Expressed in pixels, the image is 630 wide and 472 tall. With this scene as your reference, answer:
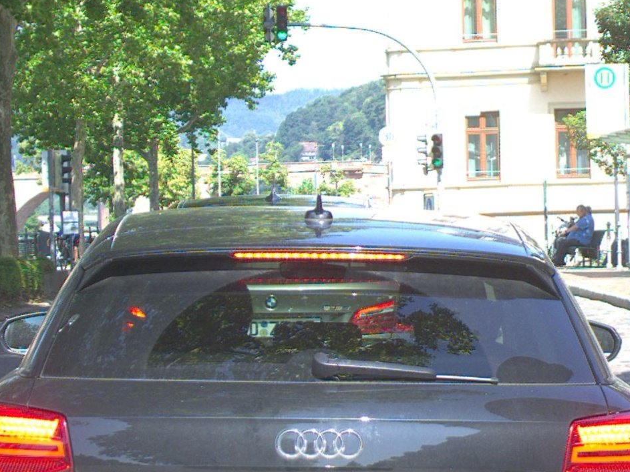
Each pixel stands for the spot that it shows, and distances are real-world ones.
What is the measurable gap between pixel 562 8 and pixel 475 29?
2.67 metres

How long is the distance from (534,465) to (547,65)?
64.1 metres

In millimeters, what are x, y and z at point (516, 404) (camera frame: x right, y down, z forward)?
(446, 371, 5059)

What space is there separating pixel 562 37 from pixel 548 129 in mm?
2800

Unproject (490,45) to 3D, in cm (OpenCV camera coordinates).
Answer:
(528, -572, 6881)

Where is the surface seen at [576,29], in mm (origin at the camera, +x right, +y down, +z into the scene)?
(7833, -6176, 68648)

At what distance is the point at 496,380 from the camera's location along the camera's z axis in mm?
5216

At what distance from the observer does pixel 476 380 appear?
5.30 metres

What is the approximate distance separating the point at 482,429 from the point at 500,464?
0.10 m

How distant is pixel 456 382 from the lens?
5.50 meters

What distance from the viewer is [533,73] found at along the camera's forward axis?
6865cm

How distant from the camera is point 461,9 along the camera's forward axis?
6900cm

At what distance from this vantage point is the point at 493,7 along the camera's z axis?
226 feet

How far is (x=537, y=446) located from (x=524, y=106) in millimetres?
64154

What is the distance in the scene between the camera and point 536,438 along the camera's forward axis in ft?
16.1

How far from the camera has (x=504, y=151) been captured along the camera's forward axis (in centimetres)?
6903

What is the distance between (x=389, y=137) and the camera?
69138mm
